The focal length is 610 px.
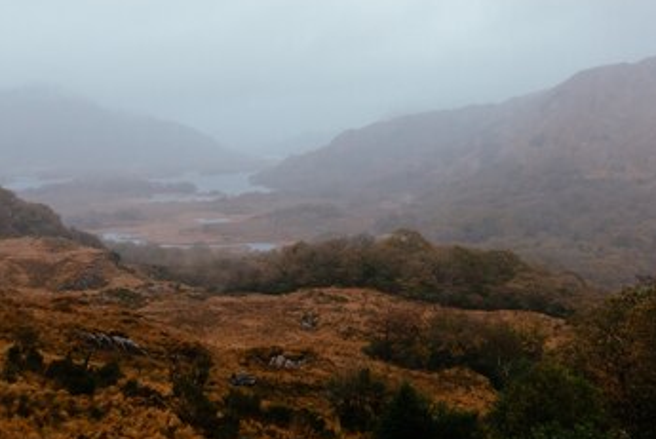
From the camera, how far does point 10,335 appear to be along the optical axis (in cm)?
3095

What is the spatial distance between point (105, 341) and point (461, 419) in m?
21.9

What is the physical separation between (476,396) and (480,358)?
13.7 m

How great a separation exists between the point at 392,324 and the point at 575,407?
43305 millimetres

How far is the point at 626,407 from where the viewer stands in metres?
30.0

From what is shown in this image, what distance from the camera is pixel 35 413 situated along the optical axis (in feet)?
71.0

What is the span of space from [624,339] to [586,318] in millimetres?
5881

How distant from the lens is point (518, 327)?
72.2 m

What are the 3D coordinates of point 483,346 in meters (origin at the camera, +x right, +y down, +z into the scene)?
(15.33, 12.41, 60.32)

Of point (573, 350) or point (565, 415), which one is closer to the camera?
point (565, 415)

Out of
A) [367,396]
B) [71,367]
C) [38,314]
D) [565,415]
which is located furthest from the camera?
[38,314]

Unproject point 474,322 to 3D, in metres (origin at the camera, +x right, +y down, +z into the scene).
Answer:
(16.29, 11.30, 68.12)

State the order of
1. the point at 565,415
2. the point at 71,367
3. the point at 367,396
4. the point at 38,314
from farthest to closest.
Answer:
the point at 38,314 → the point at 367,396 → the point at 71,367 → the point at 565,415

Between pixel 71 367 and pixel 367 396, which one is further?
pixel 367 396

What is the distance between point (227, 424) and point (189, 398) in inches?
128

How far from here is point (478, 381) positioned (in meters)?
52.7

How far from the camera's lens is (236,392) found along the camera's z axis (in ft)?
97.4

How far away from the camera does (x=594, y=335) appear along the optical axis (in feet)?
114

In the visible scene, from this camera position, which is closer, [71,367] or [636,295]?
[71,367]

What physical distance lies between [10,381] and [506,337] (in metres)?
48.0

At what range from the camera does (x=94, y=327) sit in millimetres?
38910

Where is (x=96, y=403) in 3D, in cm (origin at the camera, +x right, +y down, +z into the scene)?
(-878, 698, 2405)

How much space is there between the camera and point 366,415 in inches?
1159
